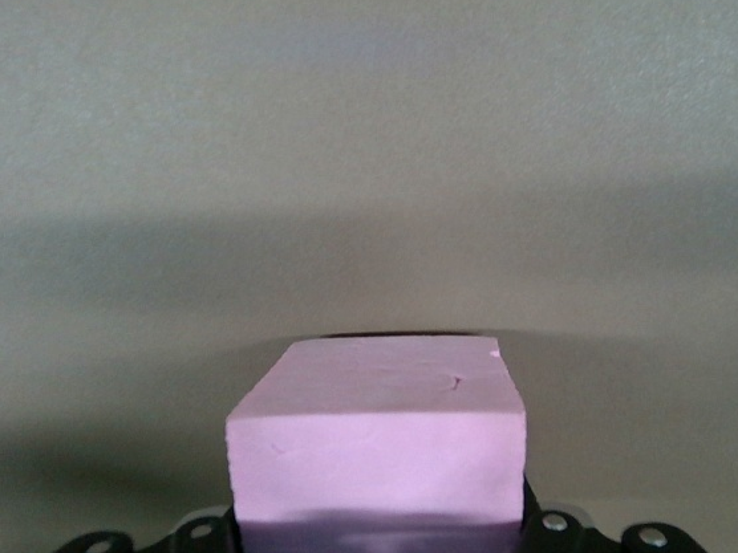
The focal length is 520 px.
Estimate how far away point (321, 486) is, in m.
0.109
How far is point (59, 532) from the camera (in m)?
0.194
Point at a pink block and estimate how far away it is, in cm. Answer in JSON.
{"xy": [376, 448], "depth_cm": 10.8}
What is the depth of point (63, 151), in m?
0.162
